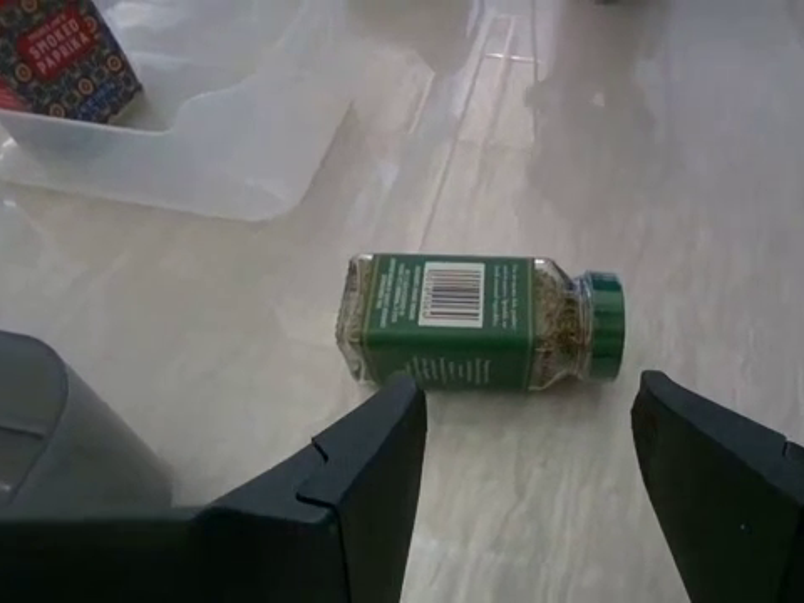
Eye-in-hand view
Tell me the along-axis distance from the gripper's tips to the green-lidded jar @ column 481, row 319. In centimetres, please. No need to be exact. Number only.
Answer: 9
